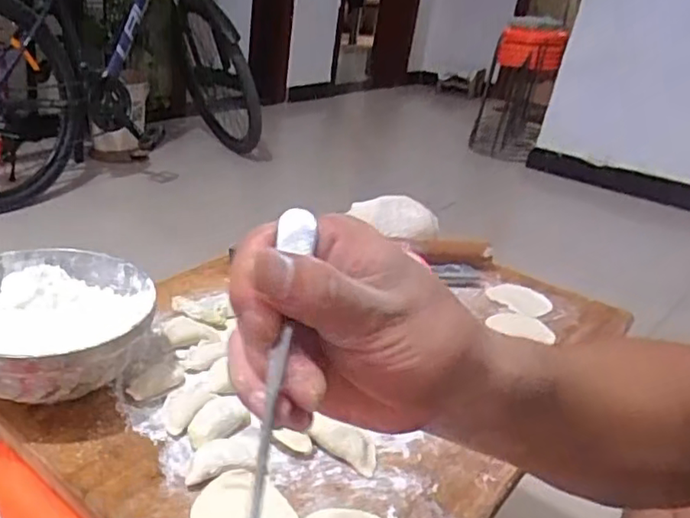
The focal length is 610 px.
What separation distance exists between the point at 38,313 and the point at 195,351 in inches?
5.52

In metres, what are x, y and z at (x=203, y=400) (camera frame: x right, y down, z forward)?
(-0.112, 0.111, 0.464)

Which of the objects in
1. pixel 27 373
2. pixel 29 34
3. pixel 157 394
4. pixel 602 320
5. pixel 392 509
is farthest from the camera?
pixel 29 34

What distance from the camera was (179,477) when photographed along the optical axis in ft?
1.308

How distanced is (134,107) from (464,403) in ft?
7.436

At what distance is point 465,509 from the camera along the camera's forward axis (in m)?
0.428

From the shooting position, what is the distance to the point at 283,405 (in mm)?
229

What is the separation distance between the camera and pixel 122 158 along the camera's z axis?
92.65 inches

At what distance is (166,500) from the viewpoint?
38.1 centimetres

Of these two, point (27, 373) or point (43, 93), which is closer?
point (27, 373)

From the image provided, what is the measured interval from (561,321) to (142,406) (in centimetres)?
46.1

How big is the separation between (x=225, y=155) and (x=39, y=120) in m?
0.811

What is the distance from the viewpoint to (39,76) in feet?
6.386

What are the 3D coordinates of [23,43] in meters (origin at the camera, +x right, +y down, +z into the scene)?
(-1.053, -0.706, 1.881)

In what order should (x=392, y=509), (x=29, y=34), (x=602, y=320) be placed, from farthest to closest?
(x=29, y=34) > (x=602, y=320) > (x=392, y=509)

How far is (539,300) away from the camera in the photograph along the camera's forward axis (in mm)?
739

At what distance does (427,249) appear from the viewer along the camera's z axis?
768 millimetres

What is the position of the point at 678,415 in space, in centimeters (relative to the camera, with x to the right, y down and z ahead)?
(16.9, 8.3, 35.8)

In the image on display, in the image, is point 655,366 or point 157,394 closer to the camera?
point 655,366

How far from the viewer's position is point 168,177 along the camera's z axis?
230.6 centimetres

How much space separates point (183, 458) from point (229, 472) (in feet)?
0.126

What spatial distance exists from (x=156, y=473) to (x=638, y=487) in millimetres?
288

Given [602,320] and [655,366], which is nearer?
[655,366]
